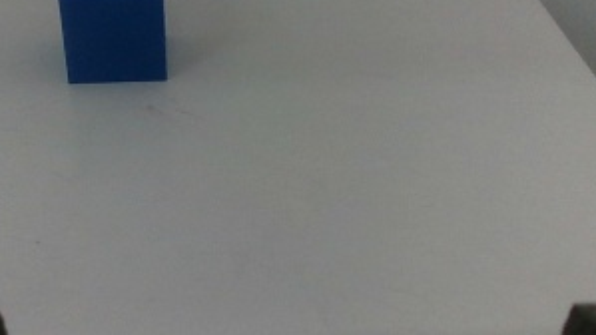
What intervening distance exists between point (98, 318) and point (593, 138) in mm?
251

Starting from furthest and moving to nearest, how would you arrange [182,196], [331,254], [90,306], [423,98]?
[423,98] > [182,196] > [331,254] > [90,306]

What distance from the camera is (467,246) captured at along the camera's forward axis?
372mm

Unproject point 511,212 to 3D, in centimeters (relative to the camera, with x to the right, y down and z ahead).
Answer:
(9.0, 1.9, 39.1)

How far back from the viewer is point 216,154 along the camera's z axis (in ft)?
1.364

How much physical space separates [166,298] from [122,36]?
0.165m

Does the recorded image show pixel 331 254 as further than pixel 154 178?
No

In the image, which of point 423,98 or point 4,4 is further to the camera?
point 4,4

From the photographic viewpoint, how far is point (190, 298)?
13.28 inches

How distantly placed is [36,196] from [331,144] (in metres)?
0.139

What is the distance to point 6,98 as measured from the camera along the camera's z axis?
447 millimetres

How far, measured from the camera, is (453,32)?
0.530 m

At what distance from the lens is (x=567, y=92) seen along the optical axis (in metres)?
0.477

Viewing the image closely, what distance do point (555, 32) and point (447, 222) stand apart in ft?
0.659

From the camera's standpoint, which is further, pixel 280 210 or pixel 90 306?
pixel 280 210

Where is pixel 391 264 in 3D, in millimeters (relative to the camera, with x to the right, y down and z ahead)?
(36, 38, 360)

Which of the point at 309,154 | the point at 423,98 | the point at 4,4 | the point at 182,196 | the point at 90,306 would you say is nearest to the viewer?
the point at 90,306

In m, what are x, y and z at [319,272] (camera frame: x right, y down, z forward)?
(0.008, 0.041, 0.354)

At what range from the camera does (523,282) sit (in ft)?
1.164

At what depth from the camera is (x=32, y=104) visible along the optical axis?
444mm

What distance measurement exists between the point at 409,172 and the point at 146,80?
5.87 inches

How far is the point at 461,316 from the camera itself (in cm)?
33.8

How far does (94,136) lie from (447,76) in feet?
0.625
